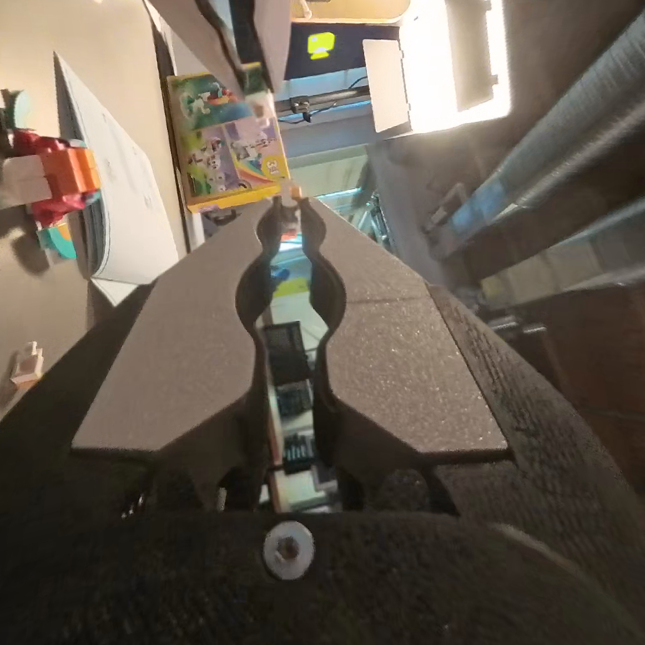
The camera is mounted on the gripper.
I want to know how far pixel (92, 43) is from the camera. Answer in cm. Write numbers in words.
=> twenty-eight centimetres
How much distance lies between pixel (421, 91) and pixel (160, 435), point to point? Answer in cm. Write numbers in words.
=> eighty centimetres
I'd like to know which is nearer the camera: pixel (154, 225) or pixel (427, 388).
=> pixel (427, 388)
For the log: distance between pixel (154, 225) and pixel (607, 76)? Answer in cm. Write numbers in words.
=> two hundred seventy-six centimetres
In this picture, how far from the camera is pixel (421, 91)? Answer in cm. Write numbers in words.
=> seventy-two centimetres
